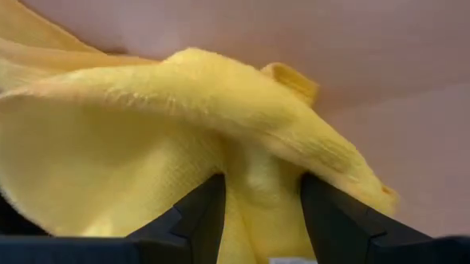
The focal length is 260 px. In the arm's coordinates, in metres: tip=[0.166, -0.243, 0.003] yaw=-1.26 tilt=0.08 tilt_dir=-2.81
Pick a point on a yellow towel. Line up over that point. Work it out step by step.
Yellow towel: pixel (116, 128)
Where the gripper would land: (266, 187)
Error right in the picture: about -0.058 m
Error up in the picture: about 0.027 m
Picture right, in the arm's axes = (cos(yaw), sin(yaw)) = (cos(-1.26), sin(-1.26)) = (0.306, -0.952)
Picture up, in the arm's axes = (-sin(yaw), cos(yaw)) = (0.952, 0.306)
Move = error right * picture right + error up * picture up = -0.058 * (0.306, -0.952) + 0.027 * (0.952, 0.306) = (0.008, 0.063) m
Goal = tip + move = (0.166, -0.243) + (0.008, 0.063) = (0.174, -0.180) m
Length of the move = sqrt(0.008^2 + 0.063^2) = 0.064 m
Lined up already (within 0.02 m)? 0.064 >= 0.02, so no
